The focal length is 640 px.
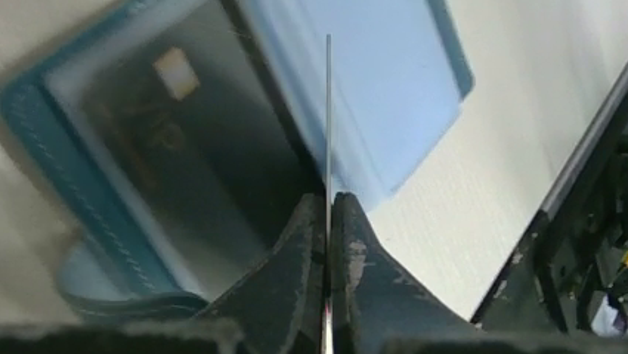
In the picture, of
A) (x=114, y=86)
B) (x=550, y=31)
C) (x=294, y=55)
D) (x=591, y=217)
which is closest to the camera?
(x=114, y=86)

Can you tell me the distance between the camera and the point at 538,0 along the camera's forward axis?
310 millimetres

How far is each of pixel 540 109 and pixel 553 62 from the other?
2.8cm

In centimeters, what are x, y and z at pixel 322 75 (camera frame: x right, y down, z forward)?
(0.3, -3.2, 20.2)

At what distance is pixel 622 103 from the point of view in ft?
1.295

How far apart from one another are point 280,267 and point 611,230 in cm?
31.4

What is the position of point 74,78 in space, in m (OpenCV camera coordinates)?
(-0.054, -0.022, 0.145)

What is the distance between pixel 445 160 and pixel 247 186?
10.8 cm

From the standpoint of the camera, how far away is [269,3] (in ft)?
0.606

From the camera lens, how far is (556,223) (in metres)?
0.332

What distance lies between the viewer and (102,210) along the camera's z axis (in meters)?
0.153

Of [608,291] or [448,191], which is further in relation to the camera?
[608,291]

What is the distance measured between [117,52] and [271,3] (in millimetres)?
52

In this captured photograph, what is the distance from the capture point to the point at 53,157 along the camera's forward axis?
0.145 m

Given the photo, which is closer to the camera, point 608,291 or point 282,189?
point 282,189

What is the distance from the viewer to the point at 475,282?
0.287 m

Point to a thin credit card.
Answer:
(328, 105)

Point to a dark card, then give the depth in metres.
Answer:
(189, 127), 0.168 metres

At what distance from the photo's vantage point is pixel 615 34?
38.5 centimetres
